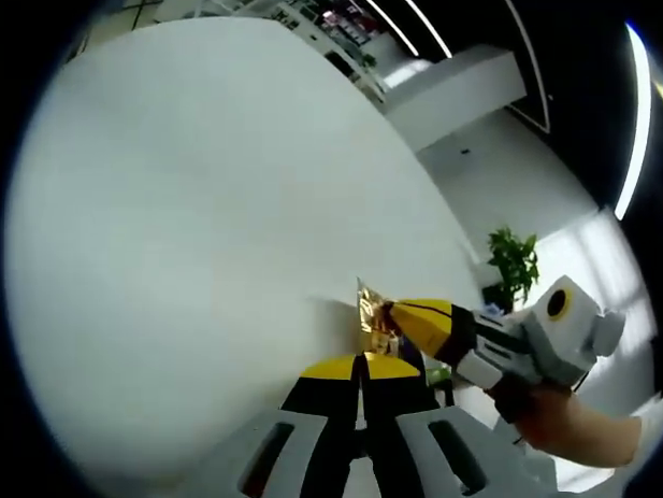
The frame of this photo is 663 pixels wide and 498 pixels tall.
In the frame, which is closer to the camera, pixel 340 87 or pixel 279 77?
pixel 279 77

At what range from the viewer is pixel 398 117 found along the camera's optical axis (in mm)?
2266

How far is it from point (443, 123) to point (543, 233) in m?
1.766

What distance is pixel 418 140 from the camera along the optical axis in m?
2.519

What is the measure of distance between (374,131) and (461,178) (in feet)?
8.875

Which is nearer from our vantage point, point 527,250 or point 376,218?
point 376,218

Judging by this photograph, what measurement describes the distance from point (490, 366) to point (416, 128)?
9.517 ft

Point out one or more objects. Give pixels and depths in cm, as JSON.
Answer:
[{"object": "potted plant", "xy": [515, 266], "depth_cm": 74.3}, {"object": "white table", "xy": [202, 208], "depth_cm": 10.6}, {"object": "small crinkled gold foil packet", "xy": [369, 311], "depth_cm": 14.5}]

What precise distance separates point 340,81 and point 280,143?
0.588 meters

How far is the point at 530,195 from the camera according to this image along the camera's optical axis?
6.083ft

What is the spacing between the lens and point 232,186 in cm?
12.7

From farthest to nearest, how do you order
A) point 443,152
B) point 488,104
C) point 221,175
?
1. point 443,152
2. point 488,104
3. point 221,175

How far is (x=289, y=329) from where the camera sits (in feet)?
0.377

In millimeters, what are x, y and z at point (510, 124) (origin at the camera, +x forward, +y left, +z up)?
(2209, -2600, 1925)

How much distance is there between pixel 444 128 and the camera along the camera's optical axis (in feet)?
7.570

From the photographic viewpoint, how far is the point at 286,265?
13.4cm

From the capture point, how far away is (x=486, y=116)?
252.7 centimetres

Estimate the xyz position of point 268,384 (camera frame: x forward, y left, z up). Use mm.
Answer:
(90, 31, -62)
